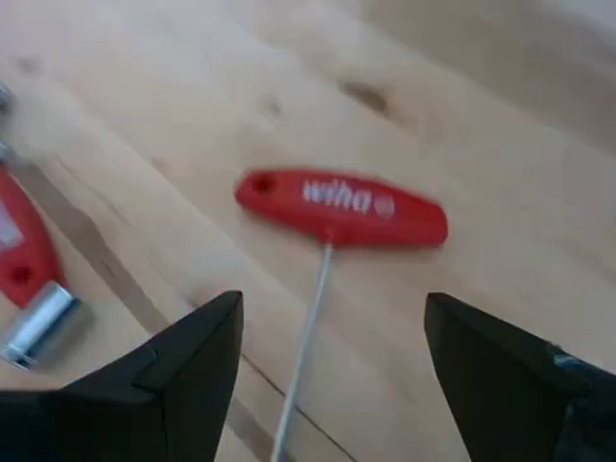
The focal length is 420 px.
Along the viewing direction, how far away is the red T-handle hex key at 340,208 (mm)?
144
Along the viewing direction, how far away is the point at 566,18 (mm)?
213
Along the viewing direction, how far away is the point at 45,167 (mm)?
175
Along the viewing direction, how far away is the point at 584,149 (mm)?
173
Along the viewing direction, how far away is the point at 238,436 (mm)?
123
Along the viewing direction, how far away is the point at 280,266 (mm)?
150
